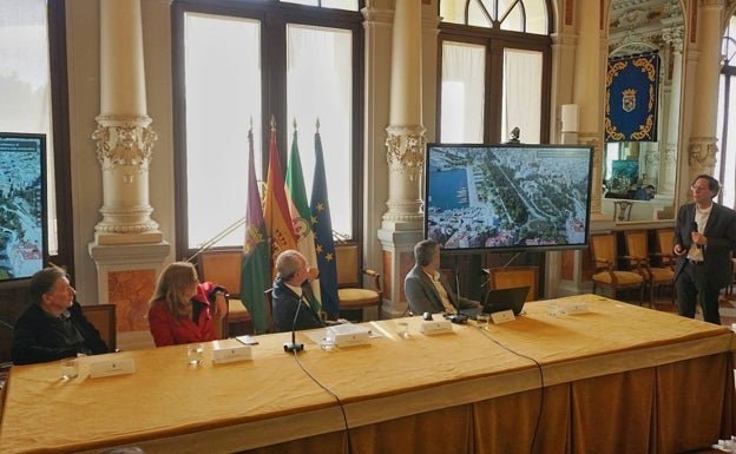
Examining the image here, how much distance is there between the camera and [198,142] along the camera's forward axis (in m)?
5.82

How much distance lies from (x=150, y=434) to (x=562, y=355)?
1.89 m

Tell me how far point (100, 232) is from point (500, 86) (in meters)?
4.51

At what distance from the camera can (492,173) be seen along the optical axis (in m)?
6.01

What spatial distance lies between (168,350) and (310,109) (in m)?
3.64

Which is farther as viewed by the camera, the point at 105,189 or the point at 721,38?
the point at 721,38

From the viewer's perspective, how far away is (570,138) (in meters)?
6.98

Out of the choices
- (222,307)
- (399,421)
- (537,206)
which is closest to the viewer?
(399,421)

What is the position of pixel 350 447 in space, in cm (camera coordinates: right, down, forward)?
(-7, 87, 253)

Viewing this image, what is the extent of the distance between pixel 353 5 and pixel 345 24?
0.78ft

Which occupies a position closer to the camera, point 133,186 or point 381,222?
point 133,186

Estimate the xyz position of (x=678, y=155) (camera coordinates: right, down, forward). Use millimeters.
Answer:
(4149, -960, 8570)

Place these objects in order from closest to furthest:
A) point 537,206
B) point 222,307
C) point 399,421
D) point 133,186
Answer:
point 399,421
point 222,307
point 133,186
point 537,206

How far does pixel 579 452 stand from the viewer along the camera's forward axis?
3027mm

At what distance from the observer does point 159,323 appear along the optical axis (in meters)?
3.38

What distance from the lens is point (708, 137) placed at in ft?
28.0

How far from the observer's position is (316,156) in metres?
5.66

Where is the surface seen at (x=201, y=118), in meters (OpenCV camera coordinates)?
(-1.51, -0.98, 5.81)

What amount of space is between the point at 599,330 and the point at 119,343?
3.61 meters

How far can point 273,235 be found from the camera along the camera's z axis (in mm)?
5277

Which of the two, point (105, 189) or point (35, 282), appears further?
point (105, 189)

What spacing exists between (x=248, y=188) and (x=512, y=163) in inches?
98.4

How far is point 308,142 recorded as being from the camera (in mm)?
6254
